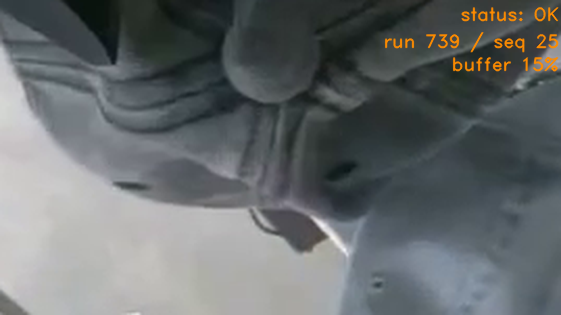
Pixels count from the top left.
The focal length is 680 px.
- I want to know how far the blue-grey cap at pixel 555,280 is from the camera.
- 241 mm.
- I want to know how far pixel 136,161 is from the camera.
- 133 mm.
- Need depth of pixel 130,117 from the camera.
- 122 mm.
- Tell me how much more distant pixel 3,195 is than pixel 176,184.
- 1460 mm.
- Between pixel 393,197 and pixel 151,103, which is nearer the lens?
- Pixel 151,103.
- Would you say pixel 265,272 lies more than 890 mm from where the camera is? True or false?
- True.
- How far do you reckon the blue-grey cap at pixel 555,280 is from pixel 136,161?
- 170 mm.
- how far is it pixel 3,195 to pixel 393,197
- 1541 mm.
